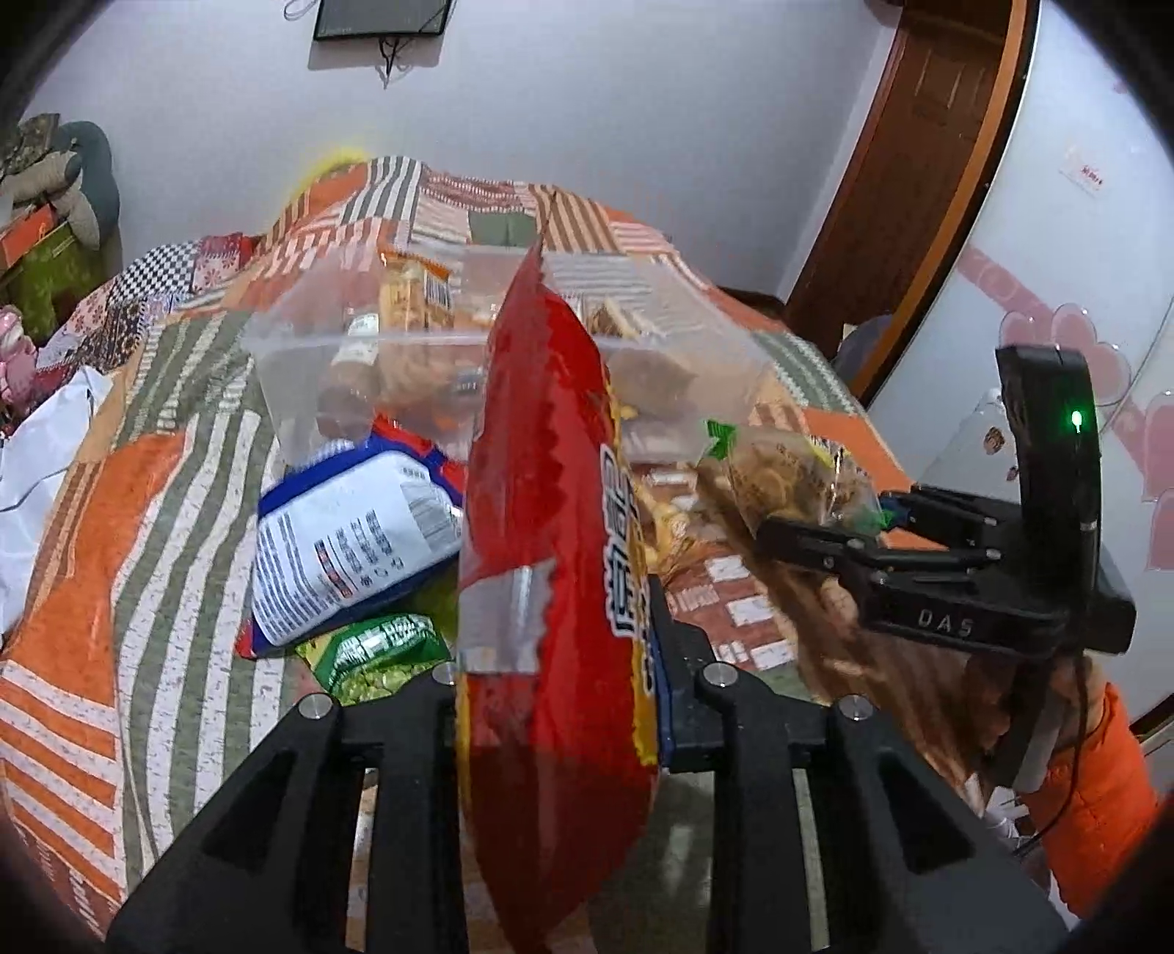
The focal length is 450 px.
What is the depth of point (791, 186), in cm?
165.5
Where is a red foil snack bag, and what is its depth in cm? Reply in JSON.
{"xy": [551, 588], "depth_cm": 6.9}
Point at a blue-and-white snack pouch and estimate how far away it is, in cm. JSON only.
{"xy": [353, 536], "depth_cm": 13.0}
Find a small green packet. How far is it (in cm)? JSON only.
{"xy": [378, 654], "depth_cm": 12.8}
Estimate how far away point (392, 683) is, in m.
0.12
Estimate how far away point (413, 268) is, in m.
0.22
